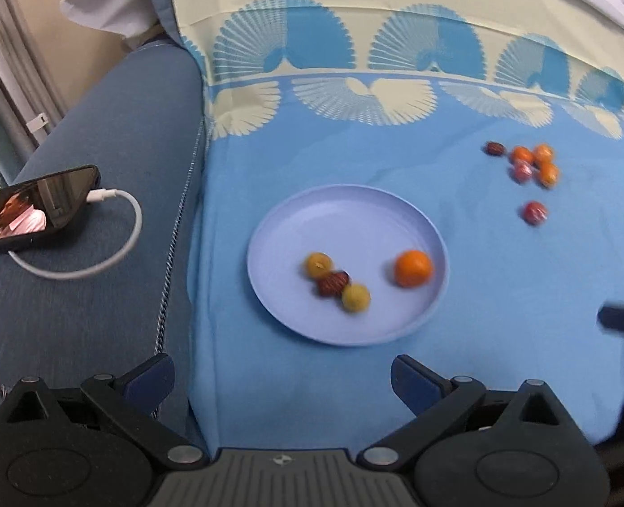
- In this picture, how far from the camera is the plate seen at x=384, y=311? Report lengths in cm. Reply in plain English.
- Its depth is about 30.6cm.
- How far away from the viewer does the point at x=379, y=382 sit? Report lengths in cm. Reply in plain English.
- Approximately 26.6cm.
- How far would I have to move to get from the point at x=215, y=298 to the plate seen at x=384, y=311 in a straight line? Report lengths in cm. Reply in plain English.
- 16.4cm
- How far is the point at x=91, y=310 from me, looking through this camera? Report lengths in cm. Reply in plain English.
- About 18.3cm.
- What is the distance between the camera and the point at x=238, y=107? Report lengths in cm. Reply in plain English.
- Maybe 56.5cm.
- From the camera, how far is the point at x=215, y=298? Report lengths in cm. Reply in plain English.
- 31.7cm.
- I'd like the distance from the camera to the point at x=344, y=238. Report lengths in cm. Reply in plain English.
- Its depth is about 36.2cm.
- Estimate the real-world distance between the point at x=344, y=238 and the point at x=357, y=332. Report lengths in cm. Reply in plain English.
- 11.1cm or so.
